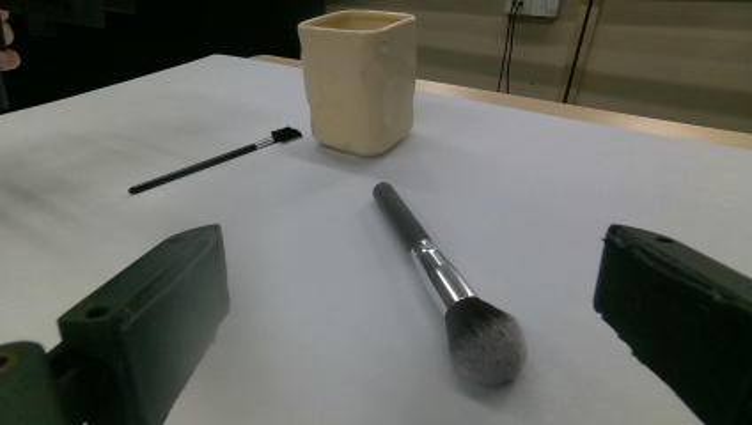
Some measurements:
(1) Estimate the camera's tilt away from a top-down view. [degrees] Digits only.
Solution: 54
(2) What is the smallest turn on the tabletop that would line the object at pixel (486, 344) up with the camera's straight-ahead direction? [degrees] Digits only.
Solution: 14
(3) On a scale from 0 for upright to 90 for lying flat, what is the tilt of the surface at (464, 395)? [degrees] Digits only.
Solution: 90
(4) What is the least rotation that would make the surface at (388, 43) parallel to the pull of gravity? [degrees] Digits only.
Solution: 1
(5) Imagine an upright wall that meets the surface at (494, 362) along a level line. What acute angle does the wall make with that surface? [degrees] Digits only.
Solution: 25
